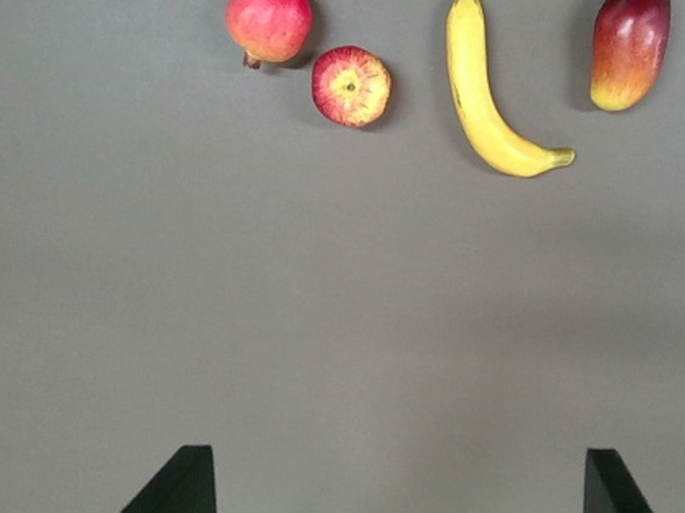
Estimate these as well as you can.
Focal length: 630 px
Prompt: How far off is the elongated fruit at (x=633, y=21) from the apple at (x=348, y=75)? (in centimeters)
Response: The segment joining the apple at (x=348, y=75) and the elongated fruit at (x=633, y=21) has a length of 26 cm.

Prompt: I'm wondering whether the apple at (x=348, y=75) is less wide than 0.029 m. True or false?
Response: False

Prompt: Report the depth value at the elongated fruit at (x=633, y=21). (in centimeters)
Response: Along the camera's viewing axis, the elongated fruit at (x=633, y=21) is 55 cm out.

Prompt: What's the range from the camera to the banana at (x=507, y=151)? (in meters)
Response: The banana at (x=507, y=151) has a depth from the camera of 0.60 m.

